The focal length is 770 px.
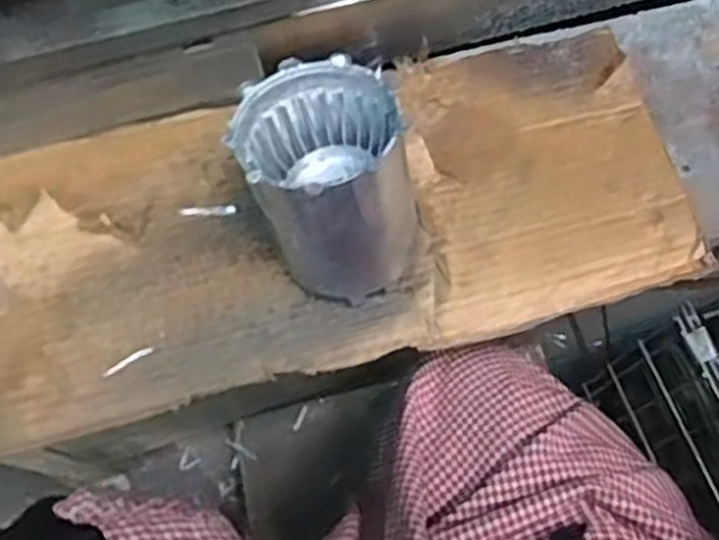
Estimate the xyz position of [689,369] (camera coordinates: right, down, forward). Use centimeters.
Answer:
(37.1, 11.3, 82.3)

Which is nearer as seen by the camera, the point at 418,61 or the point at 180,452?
the point at 418,61

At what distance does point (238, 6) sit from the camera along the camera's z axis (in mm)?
490

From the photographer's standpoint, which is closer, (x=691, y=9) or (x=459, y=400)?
(x=691, y=9)

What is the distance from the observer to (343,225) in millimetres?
434

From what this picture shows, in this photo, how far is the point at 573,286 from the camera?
0.495 m

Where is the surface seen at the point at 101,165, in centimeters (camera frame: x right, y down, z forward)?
(-16.9, -7.1, 56.2)

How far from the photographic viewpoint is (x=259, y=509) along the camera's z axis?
1.107m

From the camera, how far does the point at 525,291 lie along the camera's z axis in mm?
500

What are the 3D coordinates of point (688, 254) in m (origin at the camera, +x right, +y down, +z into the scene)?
(0.223, -0.010, 0.494)

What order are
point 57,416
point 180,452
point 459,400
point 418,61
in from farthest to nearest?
point 180,452
point 459,400
point 418,61
point 57,416

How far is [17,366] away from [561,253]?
0.344 metres

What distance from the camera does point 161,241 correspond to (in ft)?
1.760

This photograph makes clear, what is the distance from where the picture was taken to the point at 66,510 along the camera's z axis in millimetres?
514

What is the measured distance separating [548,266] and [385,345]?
0.119 m

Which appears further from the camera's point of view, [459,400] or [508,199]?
[459,400]

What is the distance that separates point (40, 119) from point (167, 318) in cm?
15.6

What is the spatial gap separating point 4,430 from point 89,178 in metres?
0.169

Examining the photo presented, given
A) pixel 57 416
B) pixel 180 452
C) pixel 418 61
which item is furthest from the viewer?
pixel 180 452

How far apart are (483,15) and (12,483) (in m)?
0.939

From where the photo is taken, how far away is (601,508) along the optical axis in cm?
54.8

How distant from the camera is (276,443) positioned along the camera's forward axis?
3.738ft

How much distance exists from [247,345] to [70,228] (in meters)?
0.143
